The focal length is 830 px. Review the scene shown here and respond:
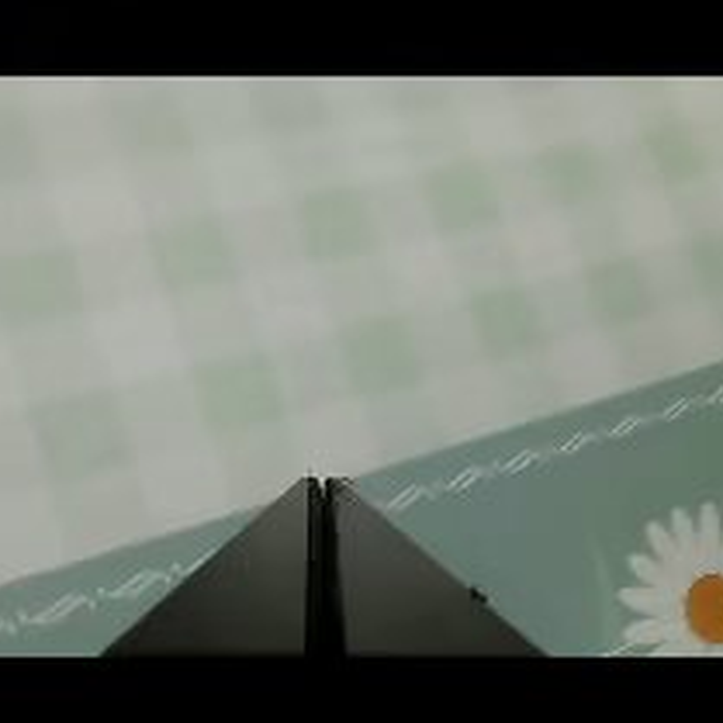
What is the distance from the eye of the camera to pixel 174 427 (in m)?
0.39

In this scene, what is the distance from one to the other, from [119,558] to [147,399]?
0.07m

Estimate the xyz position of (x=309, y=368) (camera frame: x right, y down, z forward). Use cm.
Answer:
(-2.6, 0.3, 41.5)

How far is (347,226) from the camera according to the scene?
437 millimetres

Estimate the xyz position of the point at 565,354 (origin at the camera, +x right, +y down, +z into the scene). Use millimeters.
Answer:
(112, -4, 460)

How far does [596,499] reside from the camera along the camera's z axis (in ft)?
1.46

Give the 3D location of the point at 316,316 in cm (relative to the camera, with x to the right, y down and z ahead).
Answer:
(-2.3, -2.3, 42.2)

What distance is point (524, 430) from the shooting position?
1.458ft

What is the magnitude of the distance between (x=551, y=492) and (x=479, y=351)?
84 millimetres

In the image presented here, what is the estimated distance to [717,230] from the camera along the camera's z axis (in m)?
0.50

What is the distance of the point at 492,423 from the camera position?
0.44m

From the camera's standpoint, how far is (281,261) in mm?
422

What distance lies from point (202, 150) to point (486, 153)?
6.14 inches

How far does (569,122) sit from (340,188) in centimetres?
14.6

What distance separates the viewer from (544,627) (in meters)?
0.42

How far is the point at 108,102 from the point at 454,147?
0.18 meters

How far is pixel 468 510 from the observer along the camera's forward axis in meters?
0.42

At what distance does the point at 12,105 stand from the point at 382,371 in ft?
0.72
